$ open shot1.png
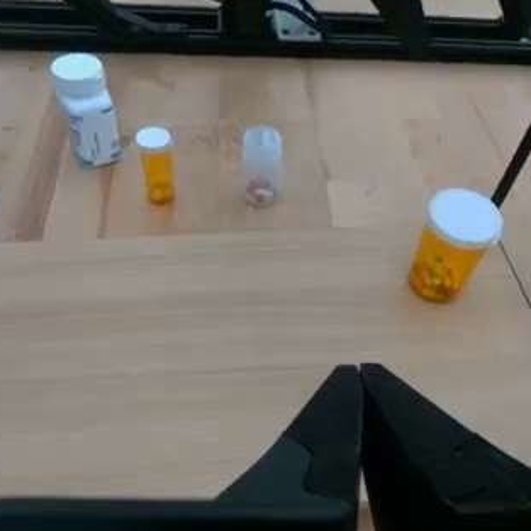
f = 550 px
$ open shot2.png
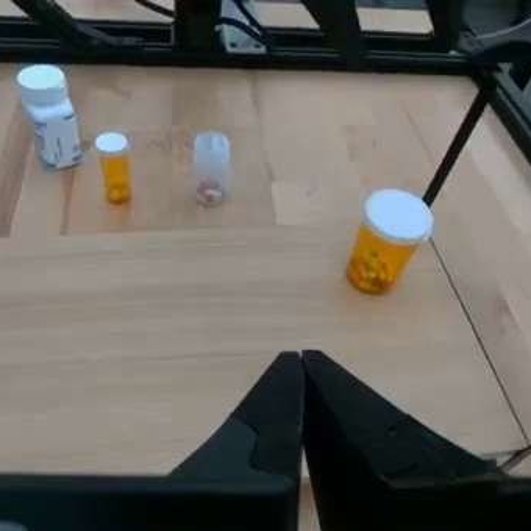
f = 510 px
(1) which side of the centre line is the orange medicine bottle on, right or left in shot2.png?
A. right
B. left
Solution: A
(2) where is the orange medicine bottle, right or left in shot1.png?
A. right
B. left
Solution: A
